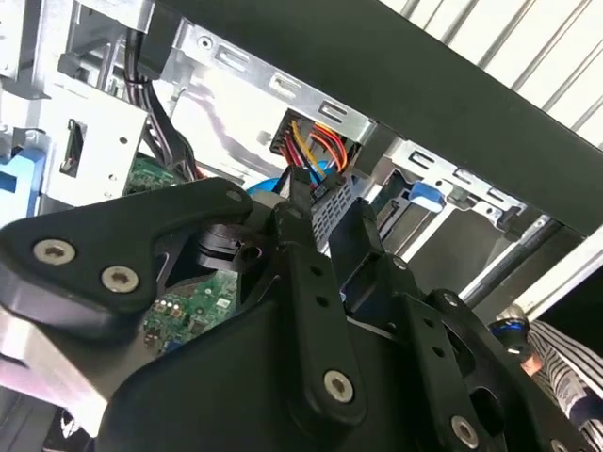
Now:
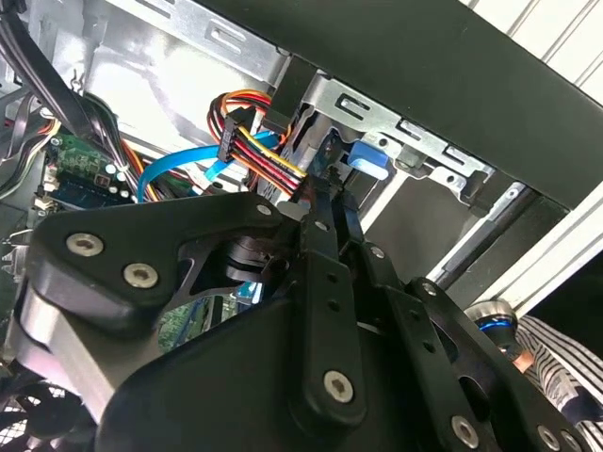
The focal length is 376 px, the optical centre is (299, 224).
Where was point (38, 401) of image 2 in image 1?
hidden
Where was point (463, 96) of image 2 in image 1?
[507, 153]
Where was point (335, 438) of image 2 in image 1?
on the gripper
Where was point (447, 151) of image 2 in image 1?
[490, 191]
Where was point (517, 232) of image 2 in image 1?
[543, 253]
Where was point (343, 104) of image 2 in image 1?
[414, 157]
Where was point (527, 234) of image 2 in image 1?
[551, 256]
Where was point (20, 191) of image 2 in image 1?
hidden
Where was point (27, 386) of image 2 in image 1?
hidden
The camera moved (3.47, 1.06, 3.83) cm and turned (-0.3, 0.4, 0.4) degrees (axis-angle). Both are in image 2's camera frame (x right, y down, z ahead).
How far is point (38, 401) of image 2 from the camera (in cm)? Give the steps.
Match in image 1: hidden, so can't triangulate
Estimated depth ≈ 32.9 cm
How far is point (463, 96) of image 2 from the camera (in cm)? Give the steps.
Match in image 1: (507, 153)
Lens distortion: small
With the camera's turn undone = (507, 153) rotated by (0.3, -0.4, -0.4) degrees = (503, 150)
Parallax in y = 150 - 96 = 54 px
Pixels from centre = 150 - 224 = -74 px
Depth = (focal length * move down - pixels from centre * move ahead) / parallax = (376 * 1.06 - (-74) * 3.83) / 54 = (398.56 - (-283.42)) / 54 = 681.98 / 54 = 12.6 cm
